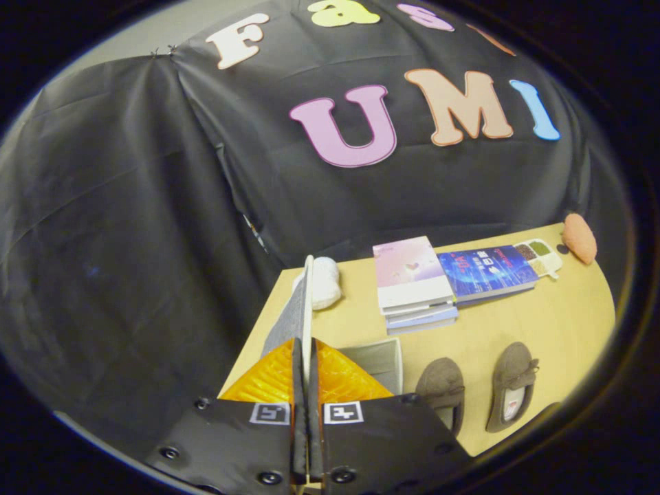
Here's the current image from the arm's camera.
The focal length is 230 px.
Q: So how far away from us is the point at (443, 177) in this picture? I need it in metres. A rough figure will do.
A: About 0.70 m.
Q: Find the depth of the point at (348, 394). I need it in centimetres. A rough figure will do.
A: That's 8 cm.
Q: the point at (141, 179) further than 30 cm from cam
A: Yes.
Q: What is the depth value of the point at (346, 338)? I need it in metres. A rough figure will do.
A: Looks like 0.52 m.
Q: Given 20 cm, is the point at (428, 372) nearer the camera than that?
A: No.
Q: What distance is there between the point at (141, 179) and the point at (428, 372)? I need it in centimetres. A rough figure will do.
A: Straight line: 87 cm.
